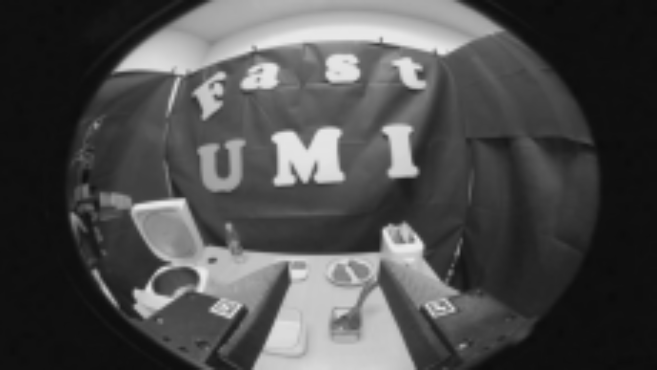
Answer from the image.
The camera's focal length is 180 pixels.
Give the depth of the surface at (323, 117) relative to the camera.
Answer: Approx. 89.8 cm
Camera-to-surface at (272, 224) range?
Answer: Approx. 89.2 cm
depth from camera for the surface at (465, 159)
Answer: Approx. 83.3 cm
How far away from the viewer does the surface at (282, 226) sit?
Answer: Approx. 89.0 cm
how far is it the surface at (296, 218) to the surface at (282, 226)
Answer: Approx. 9.2 cm
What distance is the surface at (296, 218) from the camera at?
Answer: Approx. 88.5 cm
